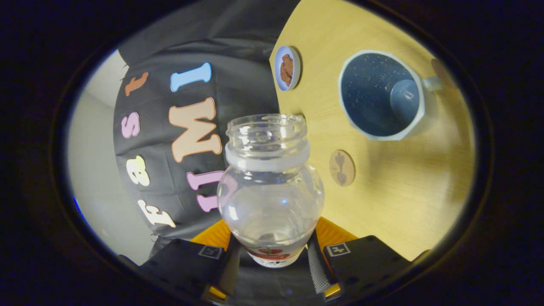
Prompt: what depth is the point at 387,179 at
Give it in centimeters.
Response: 15.5

Prompt: what depth is the point at 210,127 at
Give it in centimeters.
Response: 66.4

Prompt: what depth is the point at 210,97 at
Give it in centimeters.
Response: 63.3

Prompt: what depth is the point at 178,177 at
Give it in centimeters.
Response: 67.1

Prompt: what depth is the point at 173,164 at
Give it in centimeters.
Response: 65.1

Prompt: what depth is the point at 315,162 at
Give it in centimeters.
Response: 40.7

Prompt: Depth estimate for the point at 269,190, please. Give it in centimeters.
Response: 7.2

Prompt: How far apart, point to point, are the point at 173,164 and the point at 269,190? Give it in centimeters.
Response: 82.7

